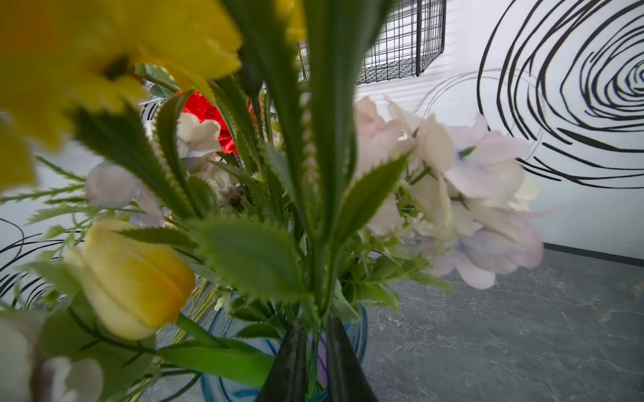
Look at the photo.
**Tell me how far into the scene the surface at (x=100, y=260) sits, measured from the camera.**
Approx. 3.0 inches

**How far back from the lens is the yellow tulip at pixel (x=132, y=278)?**
Approx. 3.1 inches

**Tell me the distance from the camera to the surface at (x=500, y=326).**
Approx. 12.0 inches

**Which sits in front relative to the camera, the surface at (x=554, y=317) or the surface at (x=301, y=373)?**
The surface at (x=301, y=373)

**I'd like to know which is nearer the camera: the surface at (x=484, y=161) or the surface at (x=487, y=88).**
The surface at (x=484, y=161)

